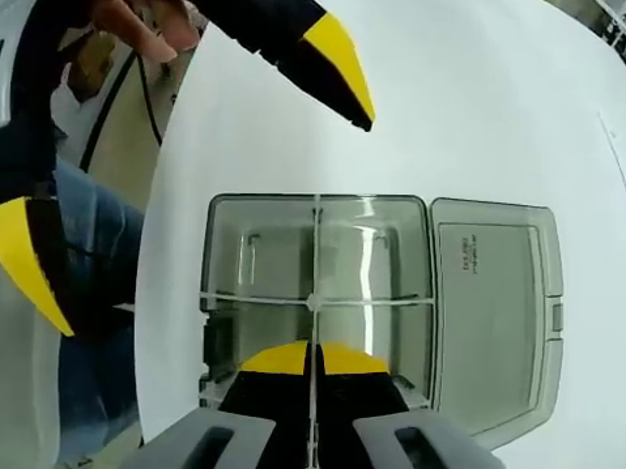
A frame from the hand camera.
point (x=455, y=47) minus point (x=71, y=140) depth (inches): -30.0
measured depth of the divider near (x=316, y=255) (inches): 7.1
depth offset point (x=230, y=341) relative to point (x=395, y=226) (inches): -1.0
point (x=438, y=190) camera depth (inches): 7.5
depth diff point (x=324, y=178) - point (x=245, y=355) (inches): 1.2
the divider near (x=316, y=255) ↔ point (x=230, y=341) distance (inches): 3.1
